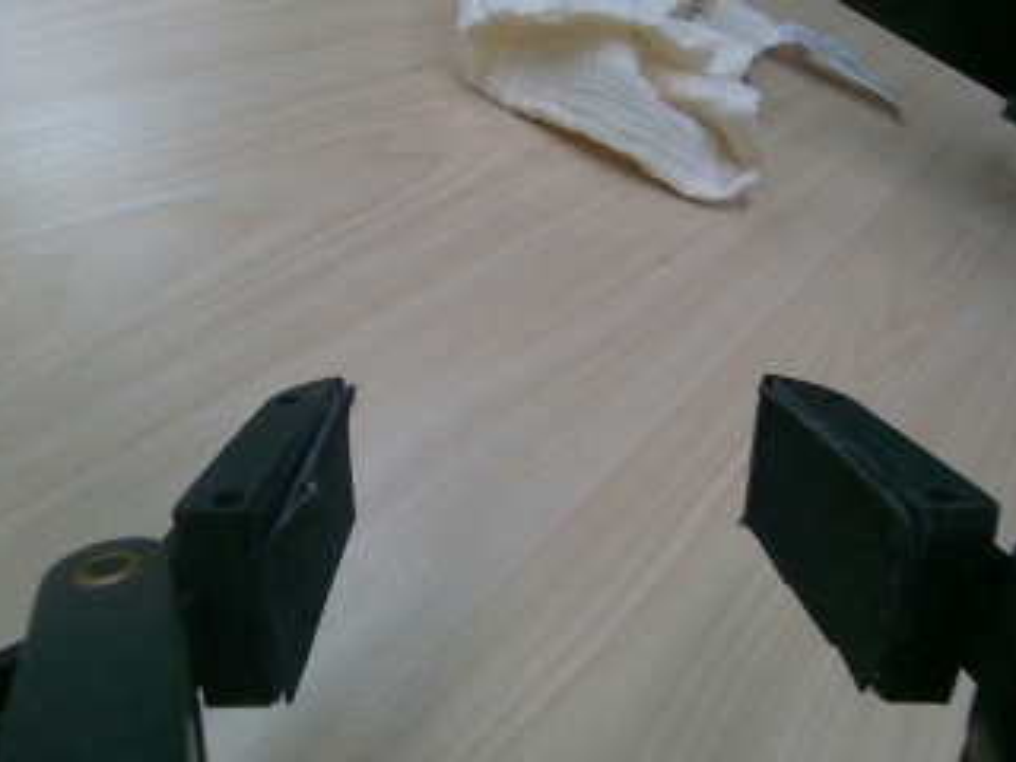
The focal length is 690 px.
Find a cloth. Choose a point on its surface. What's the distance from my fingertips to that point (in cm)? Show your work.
Where the fingertips would meet: pixel (544, 427), depth ≈ 11.4 cm
Cloth: pixel (623, 71), depth ≈ 28.7 cm
Ahead = object depth - fingertip depth = 28.7 - 11.4 = 17.3 cm
Right of the fingertips ≈ 4.8 cm
Down from the fingertips ≈ -13.7 cm
Straight-line distance = √(ahead² + right² + down²) = √(17.3² + 4.8² + (-13.7)²) = 22.6 cm
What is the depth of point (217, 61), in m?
0.266
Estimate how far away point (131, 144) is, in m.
0.226
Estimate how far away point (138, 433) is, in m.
0.167
